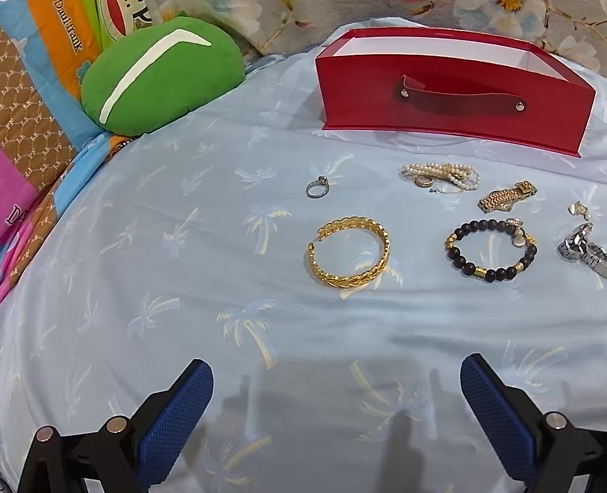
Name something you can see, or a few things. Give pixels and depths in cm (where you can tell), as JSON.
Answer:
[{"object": "black bead bracelet", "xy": [489, 250]}, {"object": "gold bangle", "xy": [348, 260]}, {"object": "open red box", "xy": [451, 103], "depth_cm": 24.9}, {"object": "silver watch band", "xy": [588, 253]}, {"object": "gold chain", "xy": [507, 196]}, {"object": "green cushion", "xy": [161, 81], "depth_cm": 48.7}]

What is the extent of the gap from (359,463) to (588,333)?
16.6cm

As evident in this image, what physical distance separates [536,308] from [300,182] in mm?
223

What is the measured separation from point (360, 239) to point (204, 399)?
156 millimetres

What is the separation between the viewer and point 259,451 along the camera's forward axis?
0.444ft

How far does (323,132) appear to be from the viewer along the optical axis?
344 millimetres

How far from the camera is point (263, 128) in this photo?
37.9cm

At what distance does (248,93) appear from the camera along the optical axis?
493 millimetres

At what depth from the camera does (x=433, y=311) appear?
6.60 inches

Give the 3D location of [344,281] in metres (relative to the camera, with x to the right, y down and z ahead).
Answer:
(0.027, 0.023, 0.195)

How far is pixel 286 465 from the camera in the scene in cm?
12.8

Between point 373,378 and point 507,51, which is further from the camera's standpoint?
point 507,51

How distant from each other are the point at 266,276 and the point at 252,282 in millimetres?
11

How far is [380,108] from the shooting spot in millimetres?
307

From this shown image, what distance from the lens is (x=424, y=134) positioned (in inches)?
12.02

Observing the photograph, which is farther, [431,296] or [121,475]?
[431,296]

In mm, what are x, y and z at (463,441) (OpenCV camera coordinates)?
(79, 98, 113)

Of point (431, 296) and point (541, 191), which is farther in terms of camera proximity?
point (541, 191)
